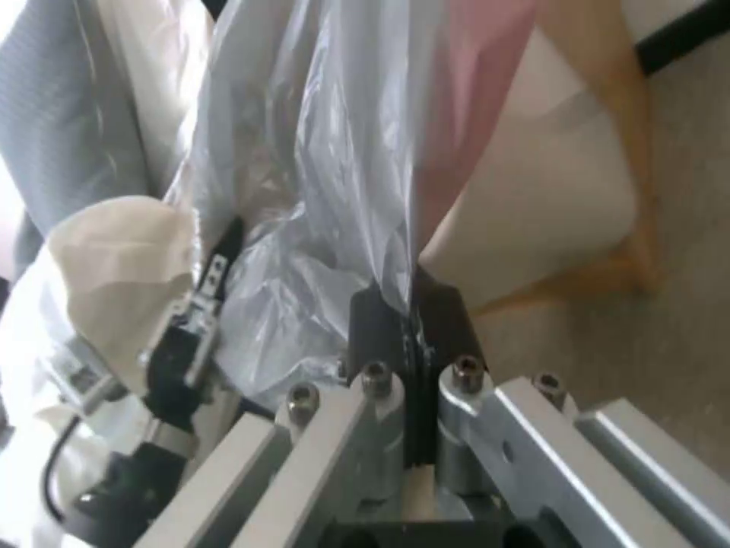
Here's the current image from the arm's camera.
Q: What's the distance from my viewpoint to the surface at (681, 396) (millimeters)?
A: Depth: 446 millimeters.
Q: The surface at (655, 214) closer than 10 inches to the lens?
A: nope
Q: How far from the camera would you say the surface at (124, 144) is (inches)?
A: Around 25.2 inches.
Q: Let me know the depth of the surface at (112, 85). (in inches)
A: I'd estimate 24.9 inches.
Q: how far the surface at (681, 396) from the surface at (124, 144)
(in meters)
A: I get 0.875 meters.
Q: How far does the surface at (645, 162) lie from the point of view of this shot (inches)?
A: I'd say 21.8 inches.
